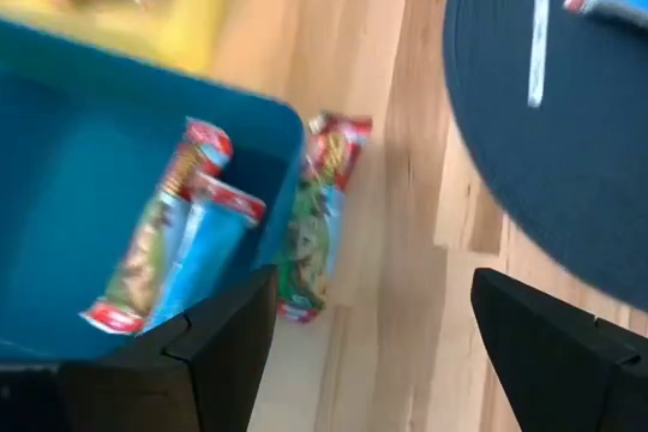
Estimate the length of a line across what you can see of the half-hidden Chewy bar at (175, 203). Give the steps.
Physical size ~ 13.6 cm
Opposite edges: (106, 330), (217, 127)
Size in the image = sqrt((217 - 106)**2 + (330 - 127)**2) = 231 px
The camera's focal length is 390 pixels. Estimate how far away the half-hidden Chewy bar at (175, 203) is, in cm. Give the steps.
Depth = focal length * physical size / size in the image = 390 * 13.6 / 231 = 23.0 cm
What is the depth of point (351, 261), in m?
0.253
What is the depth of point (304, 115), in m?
0.271
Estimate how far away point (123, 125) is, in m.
0.265
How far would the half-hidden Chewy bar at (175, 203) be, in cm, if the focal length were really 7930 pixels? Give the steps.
Depth = focal length * physical size / size in the image = 7930 * 13.6 / 231 = 466.9 cm
